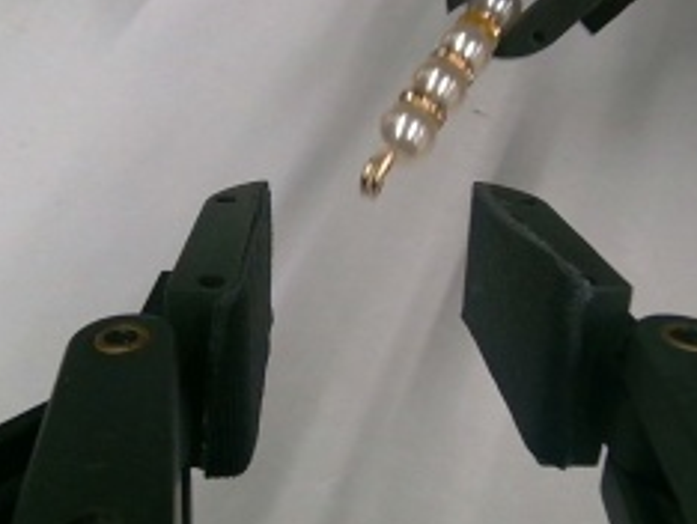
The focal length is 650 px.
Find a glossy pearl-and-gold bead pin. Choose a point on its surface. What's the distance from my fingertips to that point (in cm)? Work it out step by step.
Where the fingertips would meet: pixel (385, 244), depth ≈ 11.2 cm
Glossy pearl-and-gold bead pin: pixel (466, 64), depth ≈ 13.6 cm
Ahead = object depth - fingertip depth = 13.6 - 11.2 = 2.4 cm
Right of the fingertips ≈ 1.9 cm
Down from the fingertips ≈ -3.7 cm
Total distance = sqrt(ahead^2 + right^2 + down^2) = sqrt(2.4^2 + 1.9^2 + (-3.7)^2) = 4.8 cm
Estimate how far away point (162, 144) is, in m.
0.191
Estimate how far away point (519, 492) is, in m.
0.160
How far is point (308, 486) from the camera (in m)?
0.158
